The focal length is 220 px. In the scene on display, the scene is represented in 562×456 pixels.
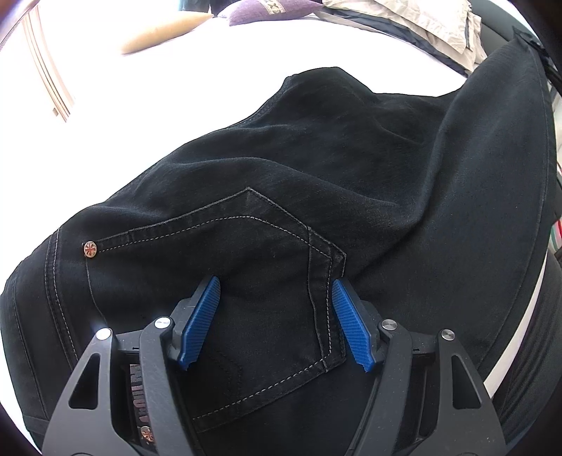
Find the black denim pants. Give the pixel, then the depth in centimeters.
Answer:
(281, 175), 11.6 centimeters

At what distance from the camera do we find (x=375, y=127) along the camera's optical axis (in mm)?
149

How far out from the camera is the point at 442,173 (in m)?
0.136

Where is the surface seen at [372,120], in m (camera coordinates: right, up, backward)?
(0.078, 0.090, -0.151)

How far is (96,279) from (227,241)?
84 millimetres

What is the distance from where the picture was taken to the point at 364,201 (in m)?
0.119

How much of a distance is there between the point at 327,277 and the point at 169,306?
0.295ft

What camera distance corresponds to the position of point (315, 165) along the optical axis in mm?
137

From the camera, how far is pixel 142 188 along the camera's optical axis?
0.112m

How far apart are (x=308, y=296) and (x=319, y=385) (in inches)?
2.09

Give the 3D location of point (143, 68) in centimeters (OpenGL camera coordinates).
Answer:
(-25.3, 30.4, -26.0)

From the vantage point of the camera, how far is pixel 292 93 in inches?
5.85

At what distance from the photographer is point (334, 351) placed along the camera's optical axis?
101 millimetres

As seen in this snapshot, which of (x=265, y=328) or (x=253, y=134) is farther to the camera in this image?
(x=253, y=134)

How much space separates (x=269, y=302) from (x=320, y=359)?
43 millimetres

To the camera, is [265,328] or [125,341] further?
[265,328]

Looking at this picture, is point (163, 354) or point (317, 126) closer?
point (163, 354)

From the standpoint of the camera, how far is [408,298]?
11.5 cm
